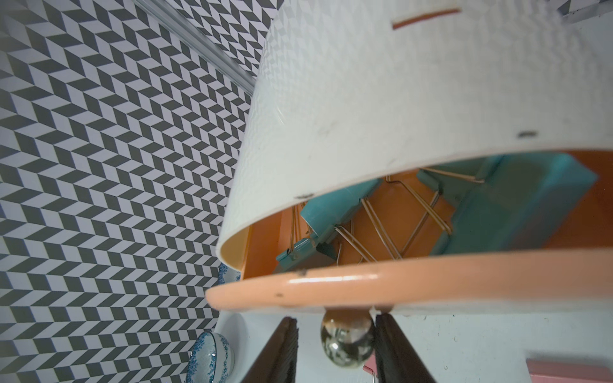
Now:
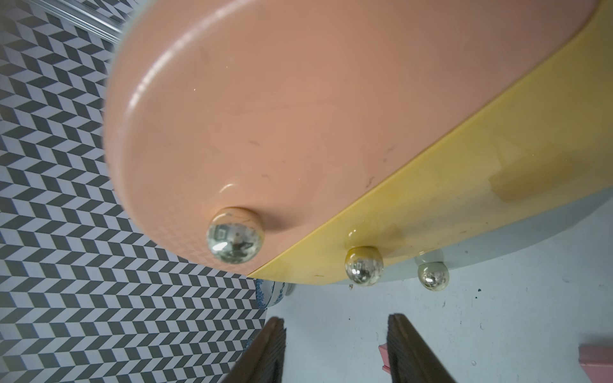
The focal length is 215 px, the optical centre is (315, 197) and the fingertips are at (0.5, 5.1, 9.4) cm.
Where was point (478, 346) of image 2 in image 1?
[451, 354]
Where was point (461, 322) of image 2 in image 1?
[438, 334]
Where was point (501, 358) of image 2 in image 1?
[468, 365]
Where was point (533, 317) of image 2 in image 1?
[495, 336]
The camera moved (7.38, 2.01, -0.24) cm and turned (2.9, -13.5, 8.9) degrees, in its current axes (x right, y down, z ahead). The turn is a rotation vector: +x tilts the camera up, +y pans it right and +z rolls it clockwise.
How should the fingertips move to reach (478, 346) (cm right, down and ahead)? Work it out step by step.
In image 1: (451, 354)
Lens distortion: small
Corrected for the turn = (451, 354) rotated by (-2.9, 13.5, -8.9) degrees = (578, 377)
Disparity in x = 578 - 478 = 100 px
Pixels from centre = 578 - 315 = 263 px
Depth = (focal length × move right - pixels from centre × move ahead) / disparity = (215 × 7.38 - 263 × (-0.24)) / 100 = (1586.7 - (-63.12)) / 100 = 1649.82 / 100 = 16.5 cm
Right of the camera ≈ 12.5 cm
Down from the camera ≈ 10.7 cm
From the fingertips = (right, down, depth) - fingertips = (12.5, 10.7, 16.5) - (0.5, 5.1, 9.4) = (12.0, 5.6, 7.1) cm
Between the fingers? no
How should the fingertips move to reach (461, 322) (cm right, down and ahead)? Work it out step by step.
In image 1: (438, 334)
Lens distortion: small
Corrected for the turn = (438, 334) rotated by (-2.9, 13.5, -8.9) degrees = (552, 351)
Disparity in x = 552 - 461 = 91 px
Pixels from centre = 552 - 315 = 237 px
Depth = (focal length × move right - pixels from centre × move ahead) / disparity = (215 × 7.38 - 237 × (-0.24)) / 91 = (1586.7 - (-56.88)) / 91 = 1643.58 / 91 = 18.1 cm
Right of the camera ≈ 12.3 cm
Down from the camera ≈ 9.8 cm
From the fingertips = (right, down, depth) - fingertips = (12.3, 9.8, 18.1) - (0.5, 5.1, 9.4) = (11.8, 4.7, 8.7) cm
Between the fingers? no
